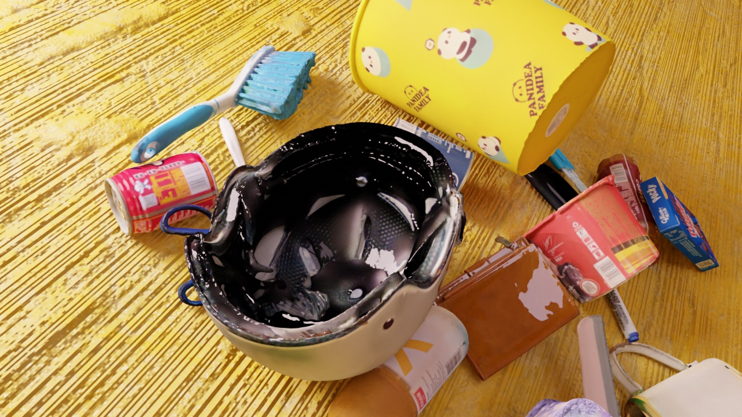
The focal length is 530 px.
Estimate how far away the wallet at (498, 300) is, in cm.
57.6
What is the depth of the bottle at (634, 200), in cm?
76.6
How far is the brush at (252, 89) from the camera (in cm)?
63.4
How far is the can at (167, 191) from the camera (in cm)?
54.4
